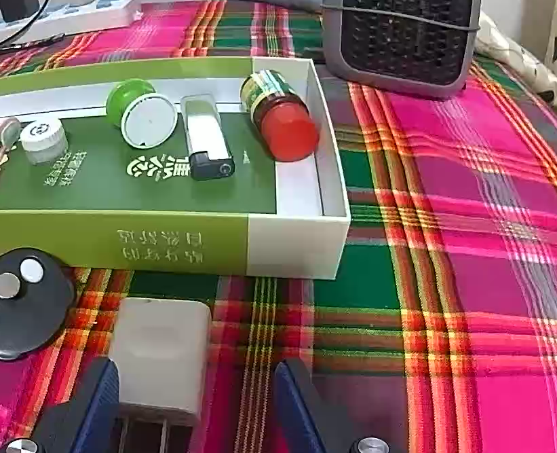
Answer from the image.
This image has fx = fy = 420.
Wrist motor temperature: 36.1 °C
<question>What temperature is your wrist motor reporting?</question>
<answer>My wrist motor is reporting 36.1 °C.</answer>
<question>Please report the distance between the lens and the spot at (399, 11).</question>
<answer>25.7 cm</answer>
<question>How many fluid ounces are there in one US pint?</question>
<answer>There are 16 US fluid ounces in one US pint.</answer>
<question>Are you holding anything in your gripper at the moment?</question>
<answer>No, the gripper's fingers are apart with nothing held between them.</answer>
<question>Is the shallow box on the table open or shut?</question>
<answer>Open</answer>
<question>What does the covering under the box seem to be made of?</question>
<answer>It seems to be made of woven fabric.</answer>
